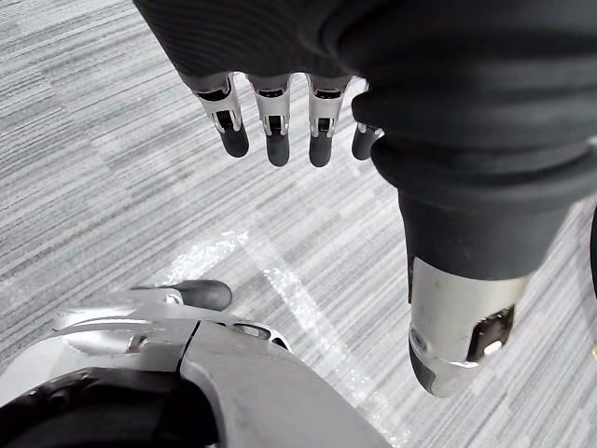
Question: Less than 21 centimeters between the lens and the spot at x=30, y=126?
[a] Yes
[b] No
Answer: b

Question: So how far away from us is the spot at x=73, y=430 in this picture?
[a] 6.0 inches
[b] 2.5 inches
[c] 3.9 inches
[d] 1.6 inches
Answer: c

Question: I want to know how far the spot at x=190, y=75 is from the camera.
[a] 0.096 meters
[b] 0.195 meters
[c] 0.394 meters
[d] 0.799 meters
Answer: a

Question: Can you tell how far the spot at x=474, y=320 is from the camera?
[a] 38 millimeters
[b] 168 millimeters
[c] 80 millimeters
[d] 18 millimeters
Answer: c

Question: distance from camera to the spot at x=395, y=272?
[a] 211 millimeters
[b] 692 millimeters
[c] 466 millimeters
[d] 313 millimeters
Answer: b

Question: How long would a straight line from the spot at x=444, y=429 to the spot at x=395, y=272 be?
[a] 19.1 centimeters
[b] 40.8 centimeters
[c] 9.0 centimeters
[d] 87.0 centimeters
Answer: b

